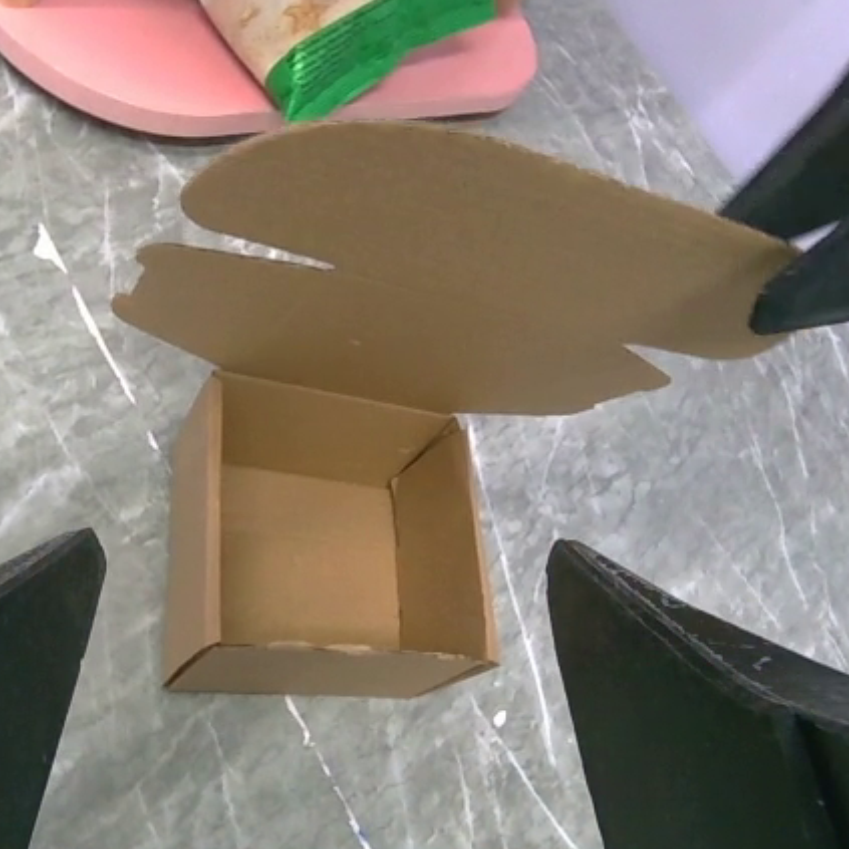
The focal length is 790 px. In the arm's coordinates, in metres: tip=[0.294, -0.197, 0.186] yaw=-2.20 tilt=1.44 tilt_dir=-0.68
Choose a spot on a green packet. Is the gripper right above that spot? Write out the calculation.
Green packet: at (354, 37)
Spot straight below the gripper: (138, 736)
Gap right in the image ~ 0.042 m
Gap up in the image ~ 0.343 m
Image right, in the arm's axes = (cos(yaw), sin(yaw)) = (cos(-2.20), sin(-2.20)) = (-0.589, -0.808)
Image up, in the arm's axes = (-sin(yaw), cos(yaw)) = (0.808, -0.589)
Move = gap right * image right + gap up * image up = 0.042 * (-0.589, -0.808) + 0.343 * (0.808, -0.589) = (0.252, -0.236) m
New position = tip + move = (0.294, -0.197) + (0.252, -0.236) = (0.546, -0.433) m
Distance to move = sqrt(0.252**2 + (-0.236)**2) = 0.345 m
Lined up (within 0.02 m)? 0.345 >= 0.02, so no
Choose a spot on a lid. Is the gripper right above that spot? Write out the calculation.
Lid: at (474, 279)
Spot straight below the gripper: (138, 736)
Gap right in the image ~ 0.040 m
Gap up in the image ~ 0.087 m
Image right, in the arm's axes = (cos(yaw), sin(yaw)) = (cos(-2.20), sin(-2.20)) = (-0.589, -0.808)
Image up, in the arm's axes = (-sin(yaw), cos(yaw)) = (0.808, -0.589)
Move = gap right * image right + gap up * image up = 0.040 * (-0.589, -0.808) + 0.087 * (0.808, -0.589) = (0.047, -0.084) m
New position = tip + move = (0.294, -0.197) + (0.047, -0.084) = (0.341, -0.281) m
Distance to move = sqrt(0.047**2 + (-0.084)**2) = 0.096 m
Lined up (within 0.02 m)? 0.096 >= 0.02, so no
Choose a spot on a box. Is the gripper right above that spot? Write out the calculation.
Box: at (314, 558)
Spot straight below the gripper: (138, 736)
Gap right in the image ~ 0.063 m
Gap up in the image ~ 0.082 m
Image right, in the arm's axes = (cos(yaw), sin(yaw)) = (cos(-2.20), sin(-2.20)) = (-0.589, -0.808)
Image up, in the arm's axes = (-sin(yaw), cos(yaw)) = (0.808, -0.589)
Move = gap right * image right + gap up * image up = 0.063 * (-0.589, -0.808) + 0.082 * (0.808, -0.589) = (0.029, -0.099) m
New position = tip + move = (0.294, -0.197) + (0.029, -0.099) = (0.323, -0.296) m
Distance to move = sqrt(0.029**2 + (-0.099)**2) = 0.103 m
Lined up (within 0.02 m)? 0.103 >= 0.02, so no
